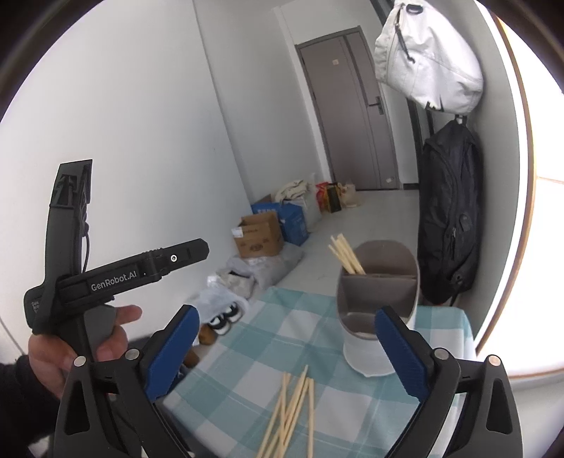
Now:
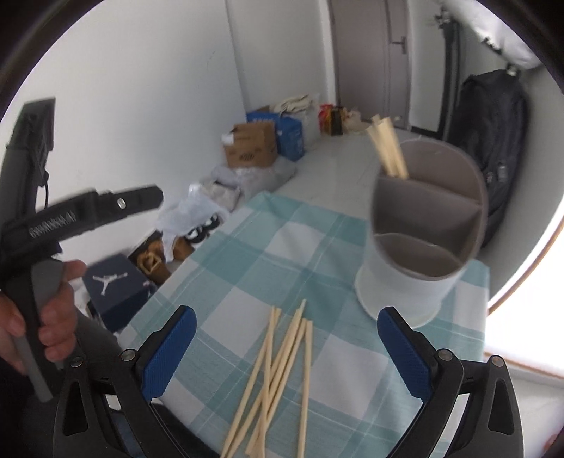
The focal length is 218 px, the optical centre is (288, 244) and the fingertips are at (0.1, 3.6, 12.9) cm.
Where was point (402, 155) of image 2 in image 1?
[356, 258]
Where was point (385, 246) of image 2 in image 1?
[347, 324]
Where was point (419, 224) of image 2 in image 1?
[377, 301]
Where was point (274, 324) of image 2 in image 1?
[286, 384]
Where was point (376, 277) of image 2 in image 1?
[352, 344]
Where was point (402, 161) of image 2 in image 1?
[356, 262]
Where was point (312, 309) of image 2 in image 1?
[313, 371]
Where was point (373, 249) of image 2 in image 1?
[342, 327]
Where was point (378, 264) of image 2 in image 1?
[349, 337]
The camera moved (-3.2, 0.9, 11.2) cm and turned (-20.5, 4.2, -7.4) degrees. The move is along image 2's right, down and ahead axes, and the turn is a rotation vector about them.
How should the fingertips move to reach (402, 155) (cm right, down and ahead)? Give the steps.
Match in image 1: (356, 258)
Lens distortion: too large to triangulate
Depth by eye: about 18.0 cm
Right of the camera: about 11.3 cm
Down from the camera: about -8.8 cm
Offset = (right, down, depth) - fingertips = (11.3, -8.8, 18.0) - (0.1, 3.6, 12.9) = (11.2, -12.4, 5.1) cm
Is that point where the fingertips would close? no
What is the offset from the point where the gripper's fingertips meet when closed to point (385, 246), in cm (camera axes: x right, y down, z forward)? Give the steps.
Match in image 1: (347, 324)
Lens distortion: small
With the camera's turn undone = (347, 324) rotated by (20.5, -4.2, 7.4) degrees = (322, 248)
Parallax in x = 322 - 385 = -63 px
Pixels from centre = 322 - 288 = 34 px
Depth = (focal length * move right - pixels from centre * move ahead) / parallax = (218 * (-3.2) - 34 * 11.2) / (-63) = (-697.6 - 380.8) / (-63) = -1078.4 / (-63) = 17.1 cm
Right of the camera: about 8.2 cm
Down from the camera: about 0.1 cm
Offset = (right, down, depth) - fingertips = (8.2, 0.1, 17.1) - (0.1, 3.6, 12.9) = (8.1, -3.5, 4.2) cm
Is that point where the fingertips would close? no
